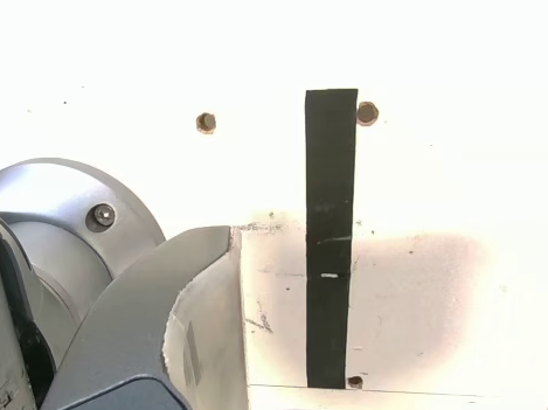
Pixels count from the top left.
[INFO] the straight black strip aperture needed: 1.8 cm
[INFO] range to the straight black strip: 18.3 cm
